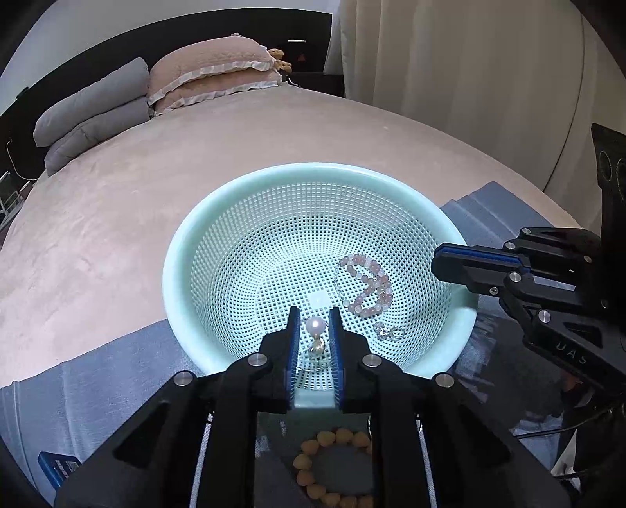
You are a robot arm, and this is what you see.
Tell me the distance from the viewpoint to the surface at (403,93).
Approximately 106.1 cm.
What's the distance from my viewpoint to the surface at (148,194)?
Approximately 31.3 cm.
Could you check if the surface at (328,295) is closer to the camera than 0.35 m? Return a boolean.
True
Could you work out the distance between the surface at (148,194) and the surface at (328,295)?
Approximately 32.8 cm.
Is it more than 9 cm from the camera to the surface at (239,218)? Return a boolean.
True
